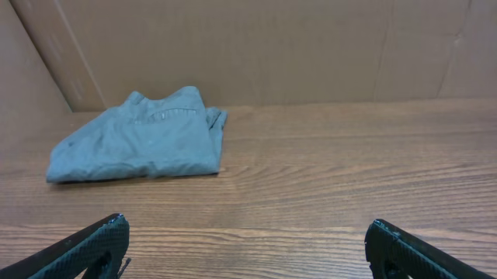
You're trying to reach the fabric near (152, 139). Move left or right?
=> left
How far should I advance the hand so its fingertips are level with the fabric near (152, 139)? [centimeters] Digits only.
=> 32.2
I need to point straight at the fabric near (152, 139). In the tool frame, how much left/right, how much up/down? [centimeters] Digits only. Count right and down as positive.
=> -16.7, 11.8
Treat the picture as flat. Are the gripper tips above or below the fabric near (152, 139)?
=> below
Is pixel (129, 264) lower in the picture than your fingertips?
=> yes
